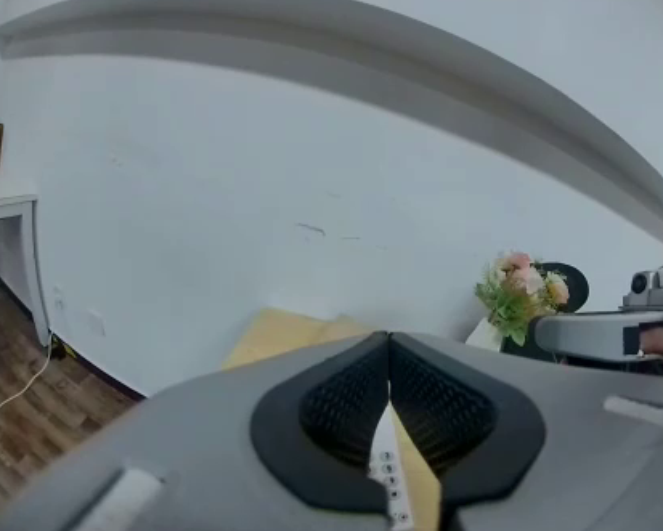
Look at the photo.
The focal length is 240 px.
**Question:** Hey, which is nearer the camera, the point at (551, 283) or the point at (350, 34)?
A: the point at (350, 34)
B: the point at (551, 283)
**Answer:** B: the point at (551, 283)

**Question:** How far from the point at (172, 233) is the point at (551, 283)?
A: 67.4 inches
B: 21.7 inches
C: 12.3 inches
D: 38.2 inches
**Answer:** D: 38.2 inches

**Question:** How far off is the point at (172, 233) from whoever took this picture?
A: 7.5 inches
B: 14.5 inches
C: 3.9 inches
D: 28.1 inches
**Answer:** D: 28.1 inches

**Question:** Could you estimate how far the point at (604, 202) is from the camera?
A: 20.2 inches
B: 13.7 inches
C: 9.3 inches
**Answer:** A: 20.2 inches

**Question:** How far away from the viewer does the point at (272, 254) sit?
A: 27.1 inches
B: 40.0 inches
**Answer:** A: 27.1 inches

